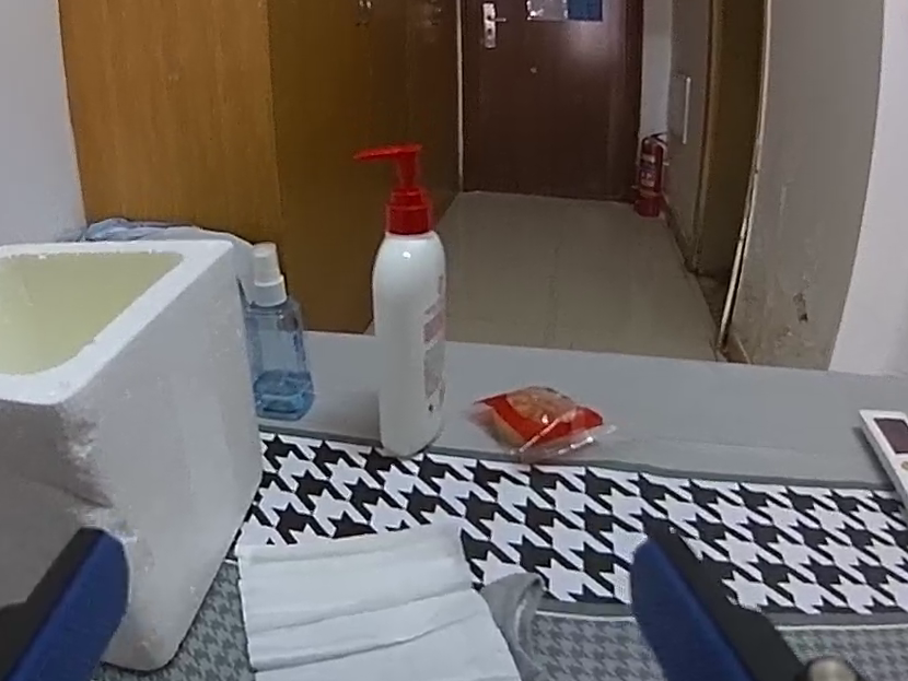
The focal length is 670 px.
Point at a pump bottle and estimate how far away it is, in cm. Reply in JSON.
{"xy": [410, 348], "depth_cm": 41.0}
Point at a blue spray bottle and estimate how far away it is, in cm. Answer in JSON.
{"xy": [278, 340], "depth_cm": 47.0}
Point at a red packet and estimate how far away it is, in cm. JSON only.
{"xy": [534, 420], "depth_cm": 43.6}
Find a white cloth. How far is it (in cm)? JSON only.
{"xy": [377, 641], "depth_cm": 29.3}
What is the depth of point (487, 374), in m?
0.535
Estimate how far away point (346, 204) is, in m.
1.963
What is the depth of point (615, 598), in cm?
32.1
